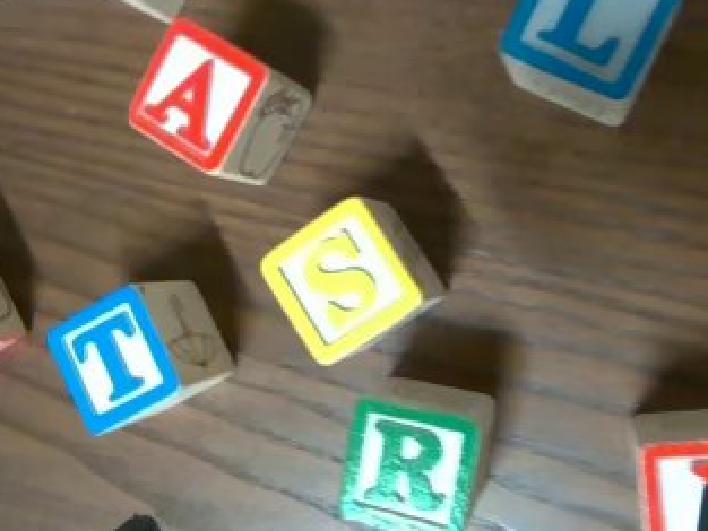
Prompt: the cube at (x=220, y=109) how wide
(Unit: centimeters)
Response: 3.8 cm

Prompt: i need the depth for the cube at (x=220, y=109)
(Unit: centimeters)
Response: 17.5 cm

